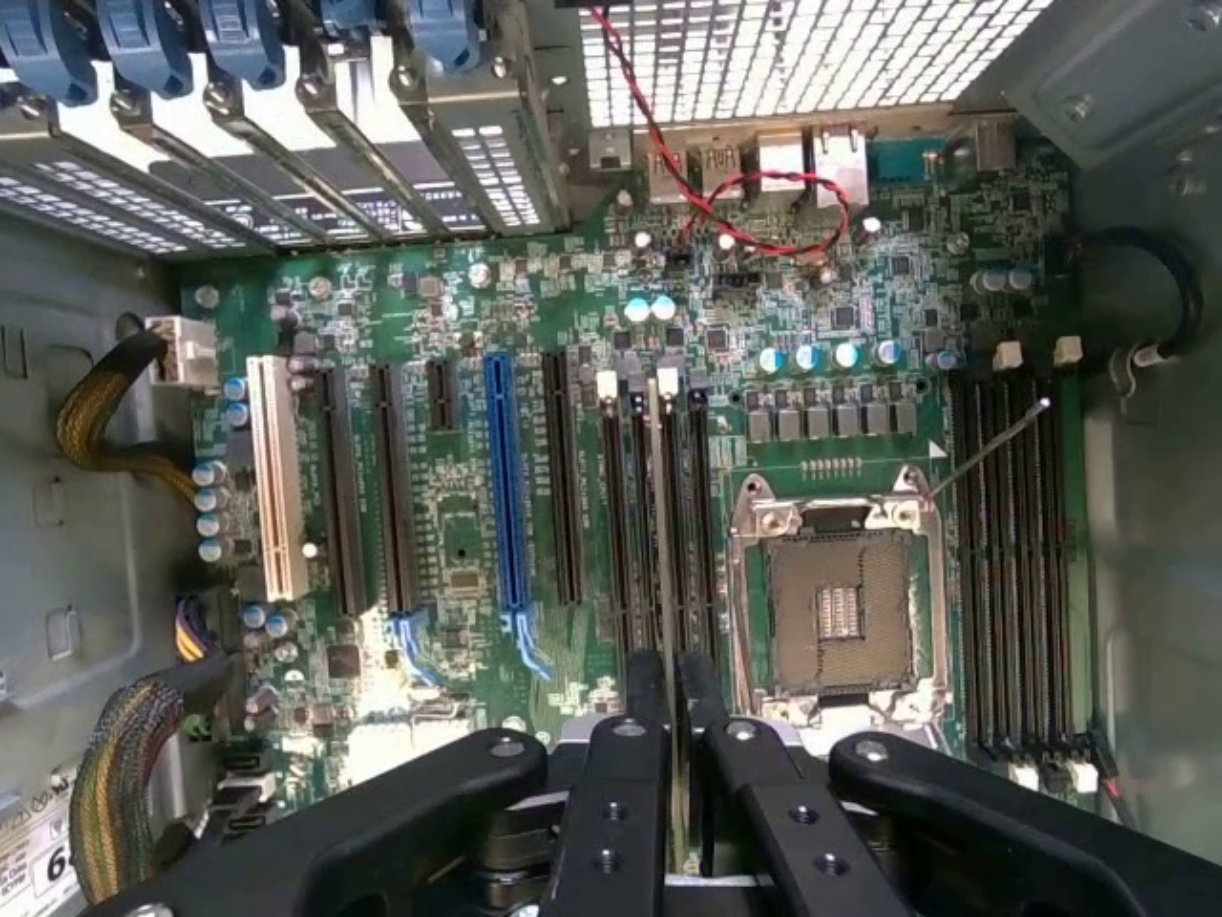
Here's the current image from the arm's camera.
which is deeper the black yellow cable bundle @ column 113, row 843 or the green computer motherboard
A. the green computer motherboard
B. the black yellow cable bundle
A
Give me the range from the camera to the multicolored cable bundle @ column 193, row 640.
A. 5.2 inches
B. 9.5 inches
B
